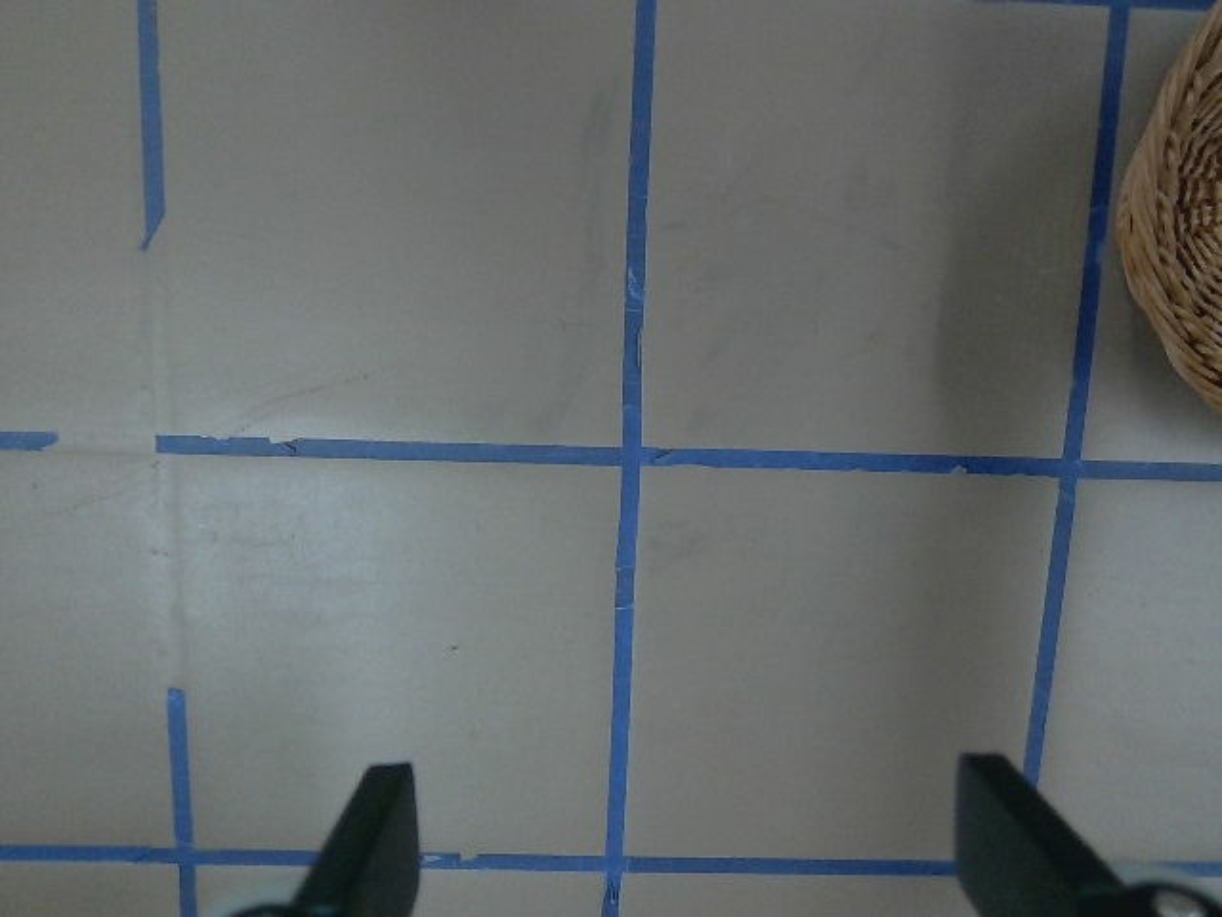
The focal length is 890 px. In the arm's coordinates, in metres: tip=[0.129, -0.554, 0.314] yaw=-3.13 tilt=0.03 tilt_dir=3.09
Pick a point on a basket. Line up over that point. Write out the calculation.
Basket: pixel (1169, 211)
Going straight down, the gripper lands at: (626, 507)
Gap right in the image: about 0.235 m
Gap up in the image: about 0.136 m
Image right, in the arm's axes = (cos(yaw), sin(yaw)) = (cos(-3.13), sin(-3.13)) = (-1.000, -0.012)
Image up, in the arm's axes = (-sin(yaw), cos(yaw)) = (0.012, -1.000)
Move = gap right * image right + gap up * image up = 0.235 * (-1.000, -0.012) + 0.136 * (0.012, -1.000) = (-0.233, -0.139) m
Target = tip + move = (0.129, -0.554) + (-0.233, -0.139) = (-0.104, -0.693) m
Distance to move = sqrt((-0.233)^2 + (-0.139)^2) = 0.271 m
Already lined up (within 0.02 m)? 0.271 >= 0.02, so no
